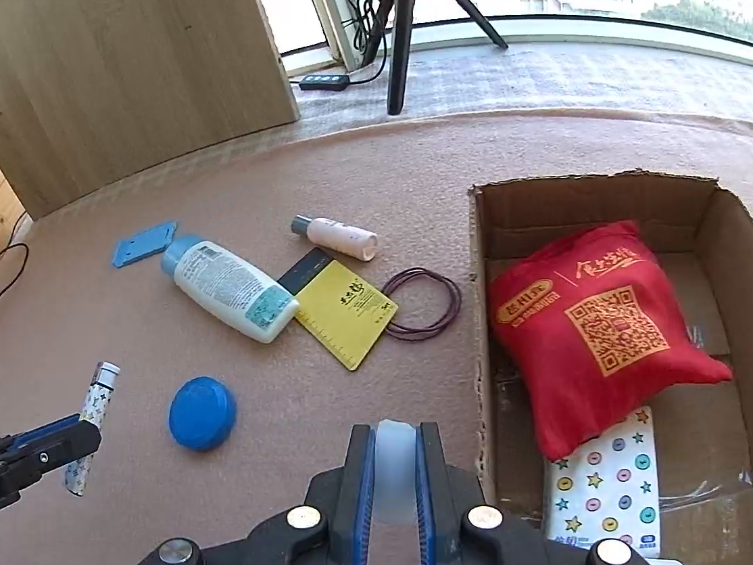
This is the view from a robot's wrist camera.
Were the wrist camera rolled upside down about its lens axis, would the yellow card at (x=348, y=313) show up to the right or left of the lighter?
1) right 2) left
2)
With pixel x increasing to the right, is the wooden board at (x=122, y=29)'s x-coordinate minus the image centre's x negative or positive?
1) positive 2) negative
2)
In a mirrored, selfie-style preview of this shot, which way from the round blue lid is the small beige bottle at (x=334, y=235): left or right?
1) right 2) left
2)
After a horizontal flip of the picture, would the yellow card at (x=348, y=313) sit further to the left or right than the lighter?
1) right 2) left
2)
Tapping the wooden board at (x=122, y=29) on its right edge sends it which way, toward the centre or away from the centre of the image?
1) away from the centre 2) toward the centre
1)
